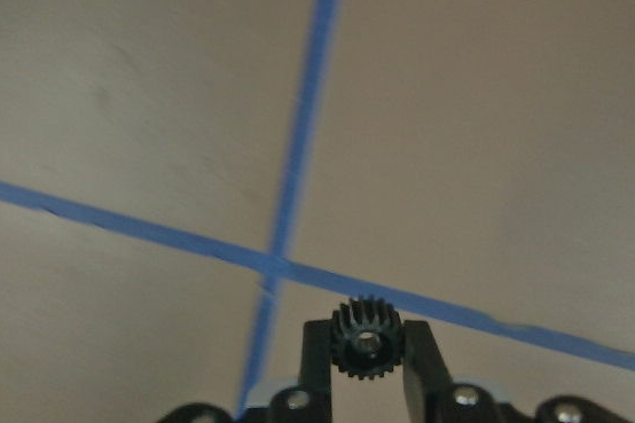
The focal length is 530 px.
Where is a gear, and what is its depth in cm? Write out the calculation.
Position in the image: (366, 323)
Edge pixels: (367, 298), (367, 376)
Apparent size = 376 - 298 = 78 px
True size: about 2.0 cm
Depth = focal length * true size / apparent size = 530 * 2.0 / 78 = 13.6 cm
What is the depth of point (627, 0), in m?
0.223
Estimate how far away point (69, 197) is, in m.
0.264
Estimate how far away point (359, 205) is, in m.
0.252
